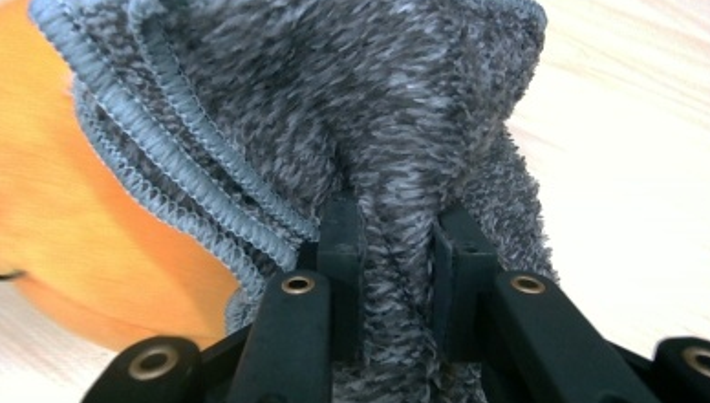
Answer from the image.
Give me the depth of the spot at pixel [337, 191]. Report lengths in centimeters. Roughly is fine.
9 cm

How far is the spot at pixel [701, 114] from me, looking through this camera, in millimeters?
219 mm

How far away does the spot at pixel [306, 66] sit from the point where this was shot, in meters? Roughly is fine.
0.09 m

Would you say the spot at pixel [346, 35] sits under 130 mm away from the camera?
yes

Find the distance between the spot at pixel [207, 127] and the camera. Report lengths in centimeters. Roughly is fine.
8 cm

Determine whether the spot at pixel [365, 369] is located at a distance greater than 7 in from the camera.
no

